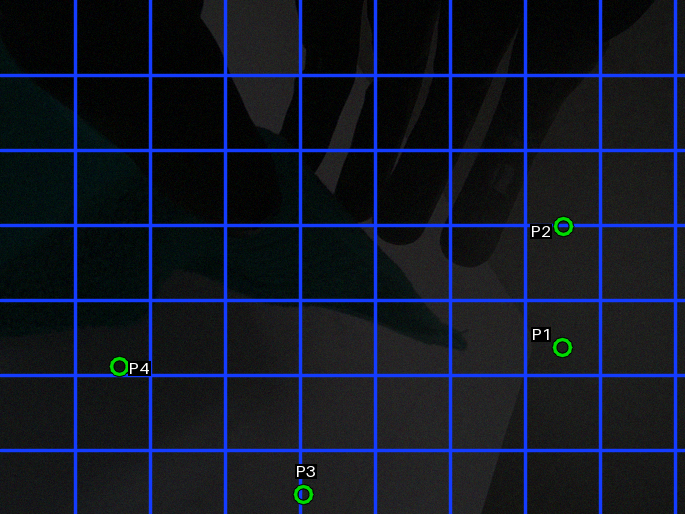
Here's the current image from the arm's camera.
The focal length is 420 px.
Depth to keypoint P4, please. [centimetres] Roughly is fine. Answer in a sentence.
The z-distance from the camera to keypoint P4 is 25 cm.
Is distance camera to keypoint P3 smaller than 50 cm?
Yes
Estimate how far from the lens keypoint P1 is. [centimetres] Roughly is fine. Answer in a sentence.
Seen from the camera, keypoint P1 lies at a depth of 69 cm.
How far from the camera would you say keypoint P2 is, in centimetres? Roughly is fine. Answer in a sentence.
Keypoint P2 has a depth from the camera of 63 cm.
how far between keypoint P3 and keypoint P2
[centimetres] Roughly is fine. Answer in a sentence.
The distance of keypoint P3 from keypoint P2 is about 53 cm.
